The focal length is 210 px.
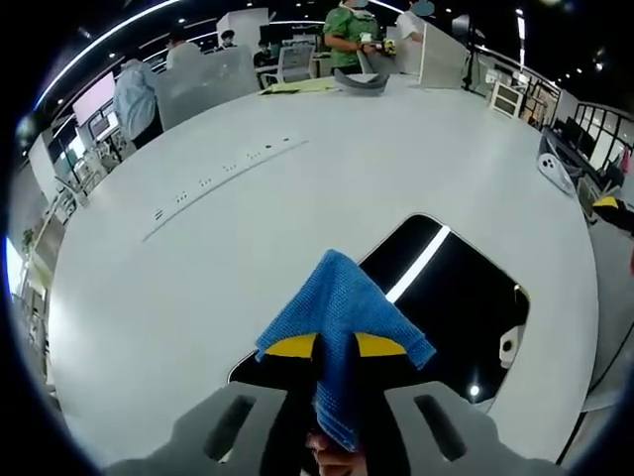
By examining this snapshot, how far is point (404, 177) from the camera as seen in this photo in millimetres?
242

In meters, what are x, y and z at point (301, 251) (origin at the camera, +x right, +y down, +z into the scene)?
(-0.023, 0.008, 0.180)

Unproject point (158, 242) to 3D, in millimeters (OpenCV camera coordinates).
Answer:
(-208, 0, 194)

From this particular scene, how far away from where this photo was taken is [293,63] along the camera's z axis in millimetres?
1794

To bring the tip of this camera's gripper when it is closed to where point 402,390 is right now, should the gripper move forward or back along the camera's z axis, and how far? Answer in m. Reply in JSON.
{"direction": "back", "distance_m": 0.067}

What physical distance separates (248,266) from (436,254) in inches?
6.46

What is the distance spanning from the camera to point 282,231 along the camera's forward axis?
7.63 inches

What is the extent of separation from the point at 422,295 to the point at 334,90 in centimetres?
69.3

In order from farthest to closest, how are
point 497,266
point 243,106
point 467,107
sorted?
point 467,107 → point 243,106 → point 497,266

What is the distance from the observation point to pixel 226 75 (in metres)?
0.591

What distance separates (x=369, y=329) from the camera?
4.54 inches

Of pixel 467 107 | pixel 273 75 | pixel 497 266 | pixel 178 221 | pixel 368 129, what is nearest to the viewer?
pixel 497 266

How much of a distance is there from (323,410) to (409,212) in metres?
0.190

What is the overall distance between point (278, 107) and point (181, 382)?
585 mm

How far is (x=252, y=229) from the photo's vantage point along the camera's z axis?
0.647 feet

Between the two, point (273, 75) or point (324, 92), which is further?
point (273, 75)

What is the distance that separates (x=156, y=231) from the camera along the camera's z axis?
0.673ft

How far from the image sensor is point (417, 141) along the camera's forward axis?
310 millimetres

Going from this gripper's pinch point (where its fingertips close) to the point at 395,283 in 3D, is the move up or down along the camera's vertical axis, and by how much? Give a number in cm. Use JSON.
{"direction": "up", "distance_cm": 2.0}

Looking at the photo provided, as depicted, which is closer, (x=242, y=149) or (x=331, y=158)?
(x=331, y=158)

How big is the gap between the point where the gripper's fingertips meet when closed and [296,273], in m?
0.055

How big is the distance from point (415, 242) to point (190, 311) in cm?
20.6

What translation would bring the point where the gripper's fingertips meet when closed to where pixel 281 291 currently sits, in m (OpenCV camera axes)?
(-0.034, -0.013, 0.033)

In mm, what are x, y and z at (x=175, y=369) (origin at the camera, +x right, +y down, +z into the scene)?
(-124, 102, 112)

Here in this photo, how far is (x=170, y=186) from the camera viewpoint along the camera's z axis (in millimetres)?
265

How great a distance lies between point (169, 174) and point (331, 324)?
39.1 centimetres

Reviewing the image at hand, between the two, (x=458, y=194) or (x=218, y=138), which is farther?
(x=218, y=138)
